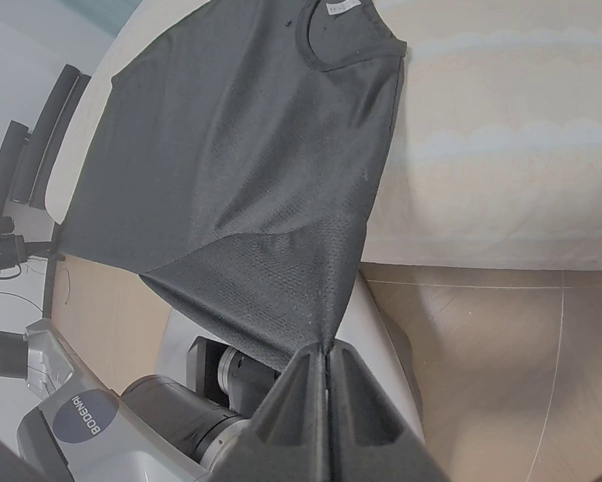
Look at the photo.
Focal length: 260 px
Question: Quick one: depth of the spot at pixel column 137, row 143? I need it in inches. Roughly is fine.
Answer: 13 inches

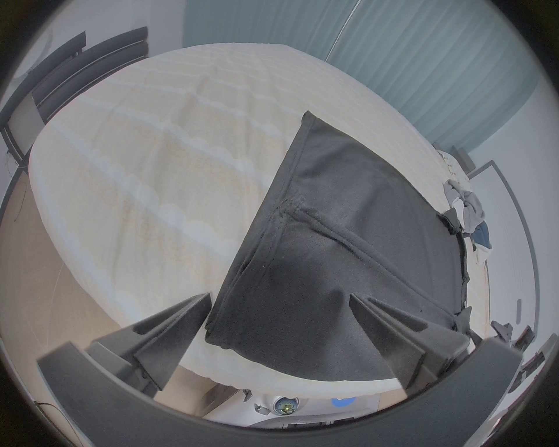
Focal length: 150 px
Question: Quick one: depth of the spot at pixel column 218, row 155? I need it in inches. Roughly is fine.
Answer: 5 inches

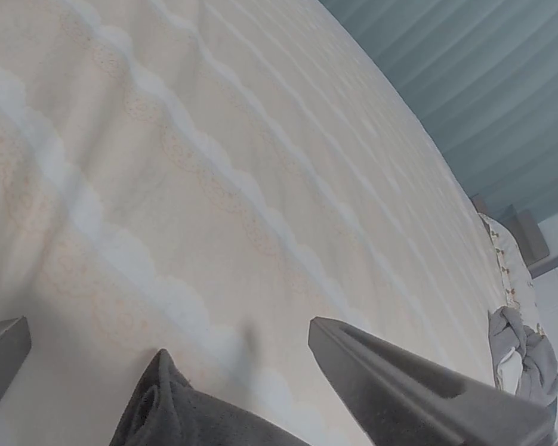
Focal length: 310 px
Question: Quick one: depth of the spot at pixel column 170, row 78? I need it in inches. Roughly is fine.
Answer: 6 inches

